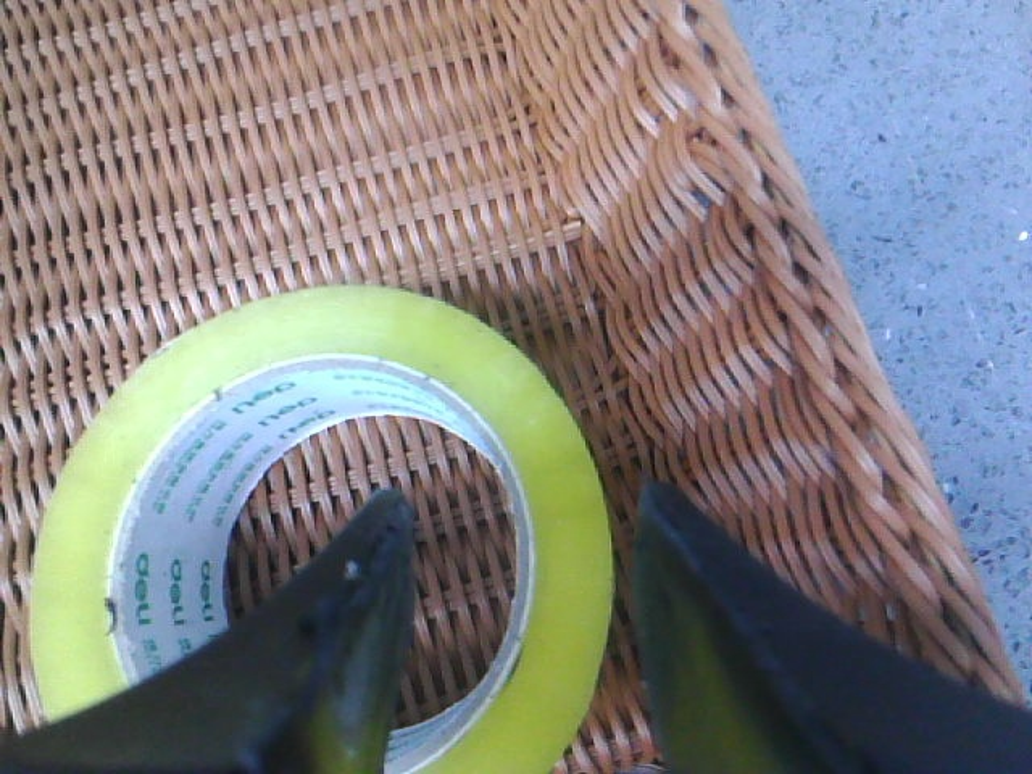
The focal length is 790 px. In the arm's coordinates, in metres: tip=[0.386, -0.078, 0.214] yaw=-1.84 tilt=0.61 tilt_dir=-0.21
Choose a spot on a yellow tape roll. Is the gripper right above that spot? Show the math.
Yellow tape roll: pixel (158, 476)
Where the gripper would land: (516, 576)
Offset right in the image ≈ -0.071 m
Offset up in the image ≈ 0.018 m
Image right, in the arm's axes = (cos(yaw), sin(yaw)) = (cos(-1.84), sin(-1.84)) = (-0.266, -0.964)
Image up, in the arm's axes = (-sin(yaw), cos(yaw)) = (0.964, -0.266)
Move = offset right × image right + offset up × image up = -0.071 × (-0.266, -0.964) + 0.018 × (0.964, -0.266) = (0.036, 0.064) m
Target = tip + move = (0.386, -0.078) + (0.036, 0.064) = (0.422, -0.014) m
Length of the move = √(0.036² + 0.064²) = 0.073 m
Lined up (within 0.02 m)? 0.073 ≥ 0.02, so no
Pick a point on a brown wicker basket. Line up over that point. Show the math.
Brown wicker basket: pixel (565, 168)
Where the gripper would land: (516, 576)
Offset right in the image ≈ 0.010 m
Offset up in the image ≈ 0.109 m
Image right, in the arm's axes = (cos(yaw), sin(yaw)) = (cos(-1.84), sin(-1.84)) = (-0.266, -0.964)
Image up, in the arm's axes = (-sin(yaw), cos(yaw)) = (0.964, -0.266)
Move = offset right × image right + offset up × image up = 0.010 × (-0.266, -0.964) + 0.109 × (0.964, -0.266) = (0.102, -0.039) m
Target = tip + move = (0.386, -0.078) + (0.102, -0.039) = (0.488, -0.117) m
Length of the move = √(0.102² + (-0.039)²) = 0.109 m
Lined up to begin with (within 0.02 m)? 0.109 ≥ 0.02, so no
